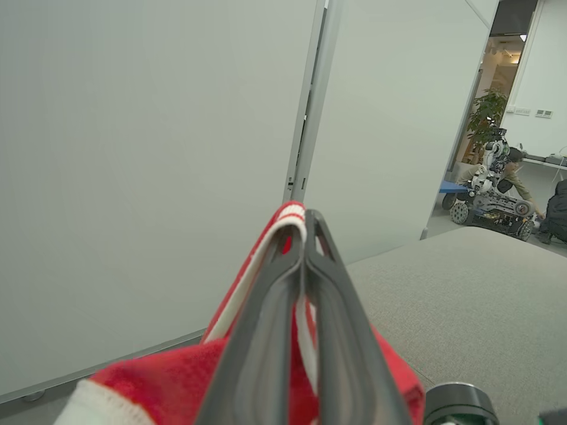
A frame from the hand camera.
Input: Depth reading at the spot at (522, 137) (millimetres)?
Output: 3113 mm
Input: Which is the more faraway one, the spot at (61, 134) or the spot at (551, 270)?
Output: The spot at (551, 270)
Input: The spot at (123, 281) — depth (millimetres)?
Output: 597 mm
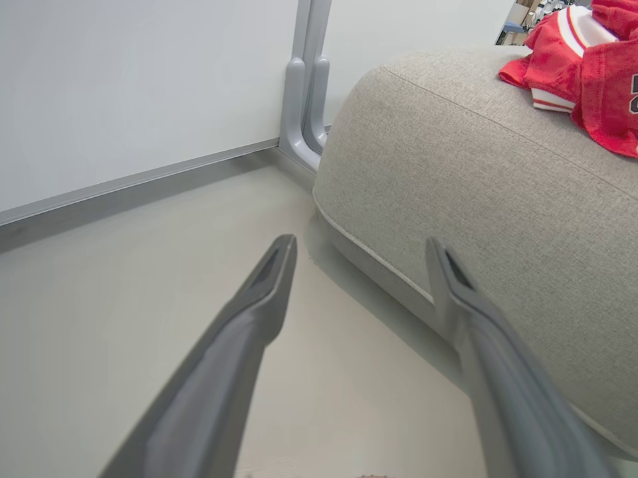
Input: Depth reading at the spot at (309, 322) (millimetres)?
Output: 472 mm
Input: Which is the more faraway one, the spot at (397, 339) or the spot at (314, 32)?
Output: The spot at (314, 32)
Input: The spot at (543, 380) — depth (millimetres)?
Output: 58 mm
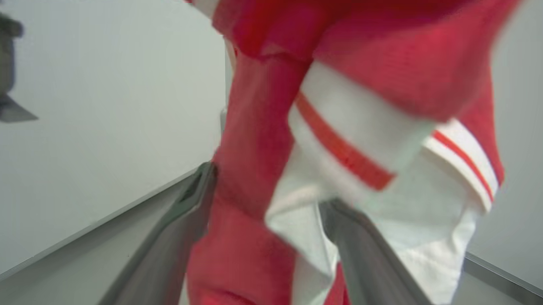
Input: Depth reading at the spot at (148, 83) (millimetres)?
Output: 519 mm
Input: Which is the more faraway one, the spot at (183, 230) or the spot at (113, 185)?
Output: The spot at (113, 185)
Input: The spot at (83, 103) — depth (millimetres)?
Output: 430 mm
